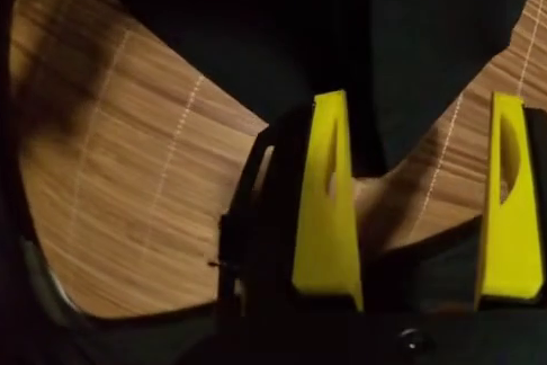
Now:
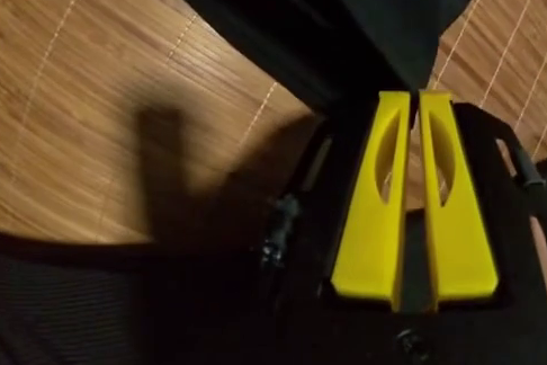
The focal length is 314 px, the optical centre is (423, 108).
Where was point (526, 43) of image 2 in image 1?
out of view
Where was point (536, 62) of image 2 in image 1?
out of view
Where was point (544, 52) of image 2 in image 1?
out of view
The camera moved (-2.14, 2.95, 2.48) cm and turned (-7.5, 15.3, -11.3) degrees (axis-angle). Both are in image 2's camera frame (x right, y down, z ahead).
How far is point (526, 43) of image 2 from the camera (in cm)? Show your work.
In image 1: out of view, so can't triangulate
Estimated depth ≈ 39.2 cm
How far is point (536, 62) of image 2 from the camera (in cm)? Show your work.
In image 1: out of view, so can't triangulate
Estimated depth ≈ 41.3 cm
